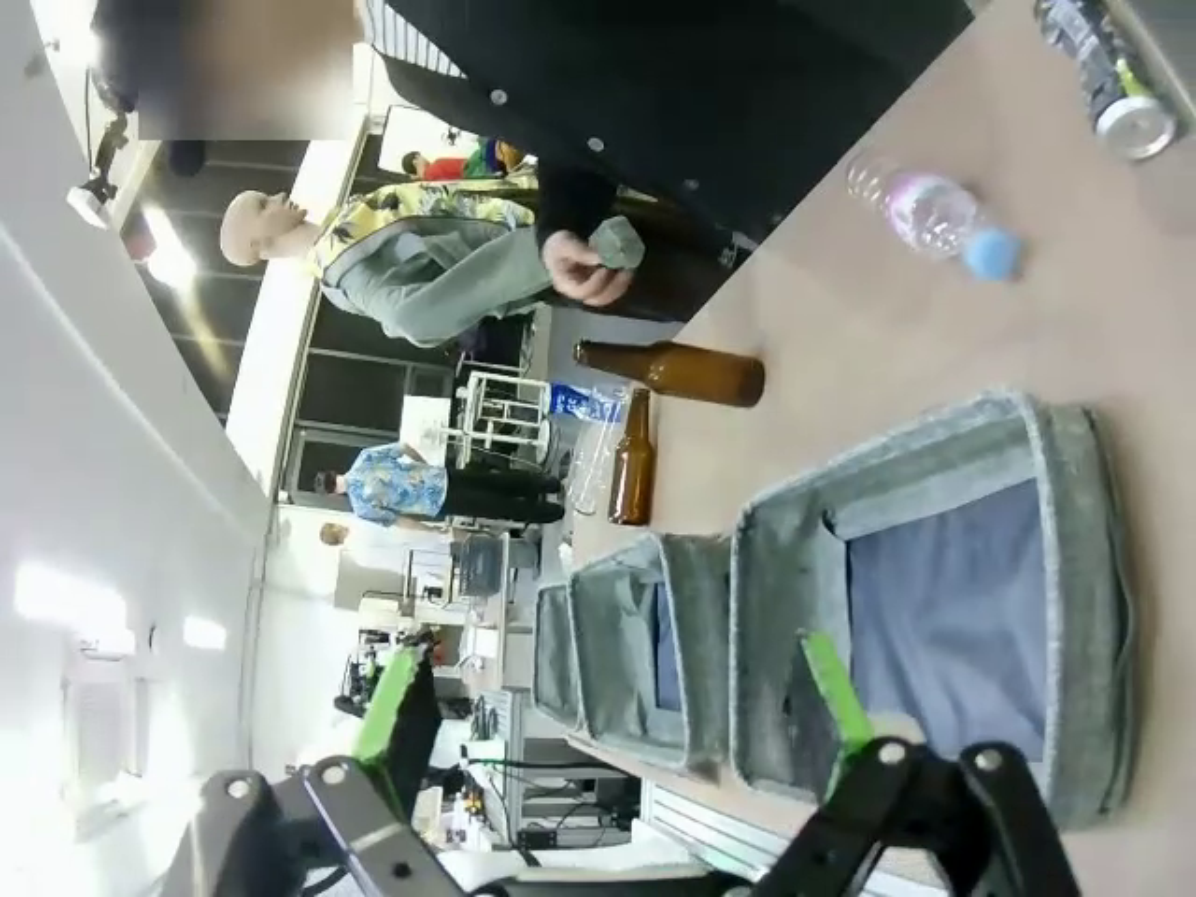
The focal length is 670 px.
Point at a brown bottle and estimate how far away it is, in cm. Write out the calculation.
Pixel: (686, 372)
Edge pixels: (573, 353), (763, 383)
Size in the image = sqrt((763 - 573)^2 + (383 - 353)^2) = 192 px
True size: about 19.4 cm
Distance from the camera = focal length * true size / size in the image = 670 * 19.4 / 192 = 67.7 cm
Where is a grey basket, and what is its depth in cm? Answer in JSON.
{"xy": [612, 589], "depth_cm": 83.0}
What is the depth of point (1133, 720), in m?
0.240
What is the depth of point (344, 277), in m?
1.294
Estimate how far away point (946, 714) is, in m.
0.368
